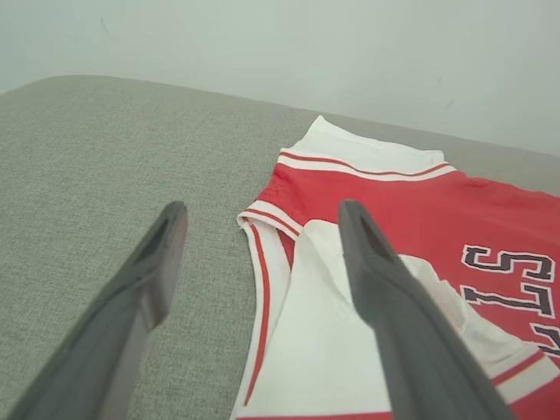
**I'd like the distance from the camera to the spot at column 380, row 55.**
Around 60.0 cm

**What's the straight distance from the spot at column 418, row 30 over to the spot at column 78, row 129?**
Around 51.1 cm

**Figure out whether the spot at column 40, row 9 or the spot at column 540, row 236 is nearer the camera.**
The spot at column 540, row 236

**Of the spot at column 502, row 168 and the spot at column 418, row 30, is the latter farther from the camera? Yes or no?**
Yes

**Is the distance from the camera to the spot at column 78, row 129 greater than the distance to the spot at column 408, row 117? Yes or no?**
No

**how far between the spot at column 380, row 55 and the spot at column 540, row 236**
Around 40.8 cm

